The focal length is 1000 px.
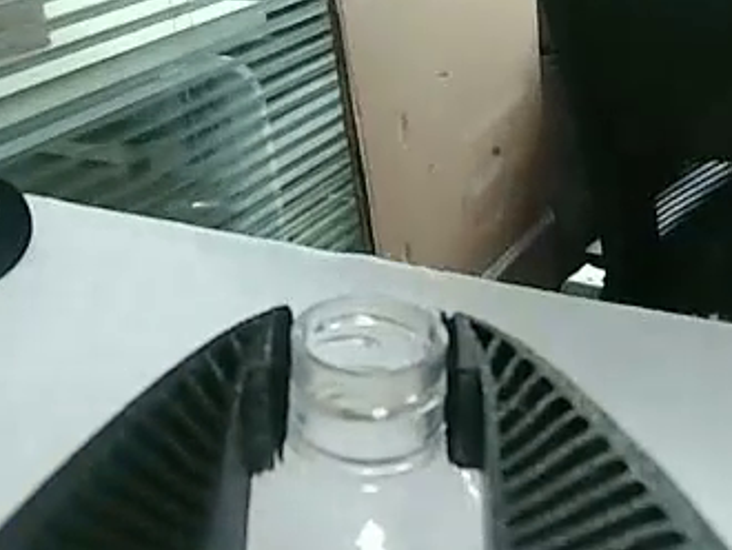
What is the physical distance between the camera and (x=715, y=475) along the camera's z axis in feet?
1.110

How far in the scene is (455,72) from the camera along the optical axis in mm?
1193

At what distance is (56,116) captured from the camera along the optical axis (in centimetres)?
92.7

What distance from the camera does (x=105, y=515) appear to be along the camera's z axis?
0.099 meters

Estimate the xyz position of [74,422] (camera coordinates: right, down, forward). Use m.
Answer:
(-0.122, 0.061, 0.432)

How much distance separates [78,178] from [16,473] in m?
0.593

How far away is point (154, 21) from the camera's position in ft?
3.307

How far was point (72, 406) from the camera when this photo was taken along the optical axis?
0.443 metres

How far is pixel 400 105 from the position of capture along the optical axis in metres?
1.113

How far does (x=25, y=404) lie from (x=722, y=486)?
0.952 ft

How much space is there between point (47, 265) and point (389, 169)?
0.587 m

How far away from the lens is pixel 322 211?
125.7 cm

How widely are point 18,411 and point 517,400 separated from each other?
0.371 m

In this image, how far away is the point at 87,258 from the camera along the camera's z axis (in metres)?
0.583

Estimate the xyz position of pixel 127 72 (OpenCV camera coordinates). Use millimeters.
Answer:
(-234, -200, 987)

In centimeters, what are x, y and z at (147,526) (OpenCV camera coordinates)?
(-2.1, 2.4, 9.8)
